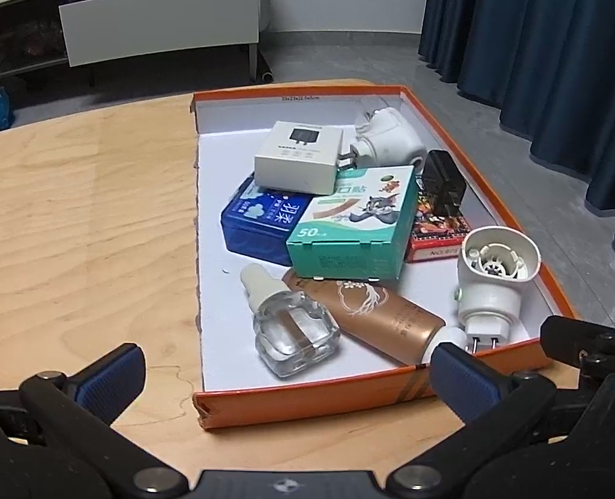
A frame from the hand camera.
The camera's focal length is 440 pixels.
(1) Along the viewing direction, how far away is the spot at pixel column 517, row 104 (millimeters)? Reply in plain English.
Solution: The range from the camera to the spot at pixel column 517, row 104 is 1257 millimeters.
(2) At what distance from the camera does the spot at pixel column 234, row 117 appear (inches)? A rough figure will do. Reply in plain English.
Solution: The spot at pixel column 234, row 117 lies at roughly 17 inches from the camera.
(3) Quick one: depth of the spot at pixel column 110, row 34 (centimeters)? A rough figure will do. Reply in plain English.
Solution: The estimated depth of the spot at pixel column 110, row 34 from the camera is 109 centimeters.
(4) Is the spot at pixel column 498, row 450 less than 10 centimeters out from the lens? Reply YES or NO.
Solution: YES.
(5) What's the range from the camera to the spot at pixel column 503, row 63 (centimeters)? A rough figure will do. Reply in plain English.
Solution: The range from the camera to the spot at pixel column 503, row 63 is 133 centimeters.
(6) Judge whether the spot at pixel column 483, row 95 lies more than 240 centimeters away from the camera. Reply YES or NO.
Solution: NO.
